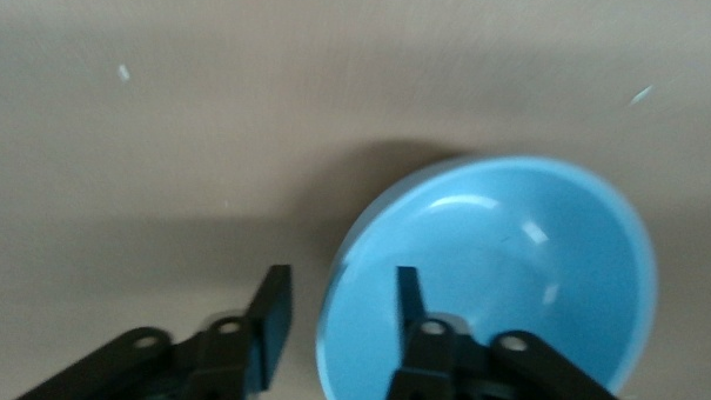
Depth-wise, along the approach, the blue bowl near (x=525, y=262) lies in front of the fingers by 0.04 m.
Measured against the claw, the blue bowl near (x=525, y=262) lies right.
